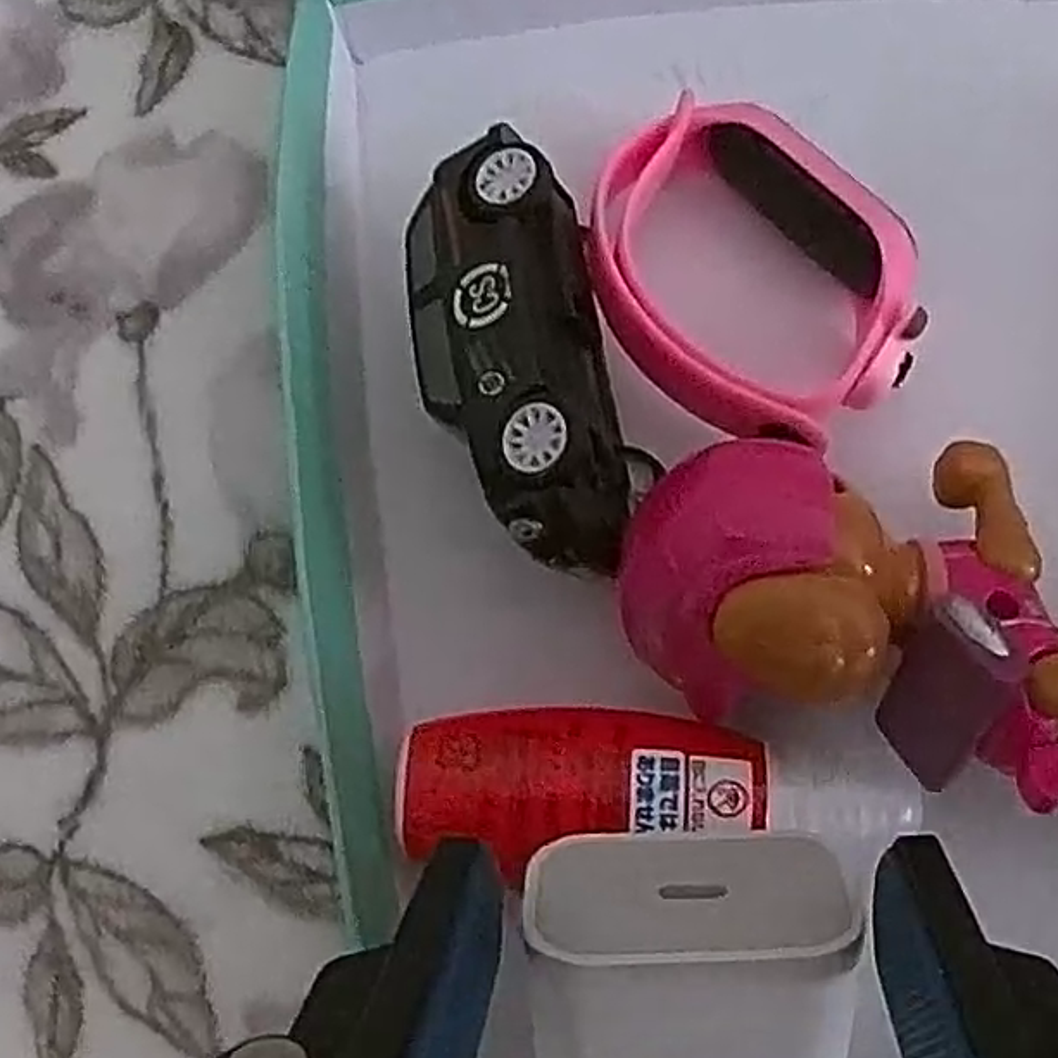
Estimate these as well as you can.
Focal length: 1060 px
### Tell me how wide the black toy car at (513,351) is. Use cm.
~2.9 cm

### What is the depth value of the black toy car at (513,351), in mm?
~148 mm

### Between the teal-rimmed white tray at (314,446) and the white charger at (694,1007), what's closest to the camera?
the white charger

